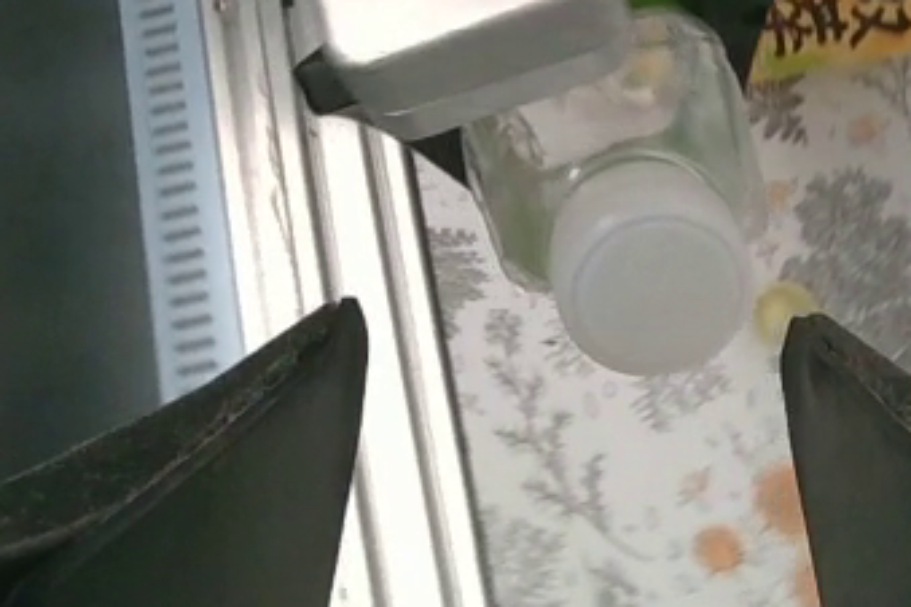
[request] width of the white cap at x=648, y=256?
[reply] Approximately 3.1 centimeters.
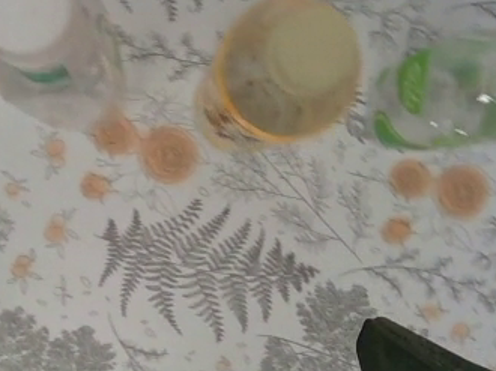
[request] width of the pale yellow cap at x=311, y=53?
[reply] Approximately 3.3 centimeters.
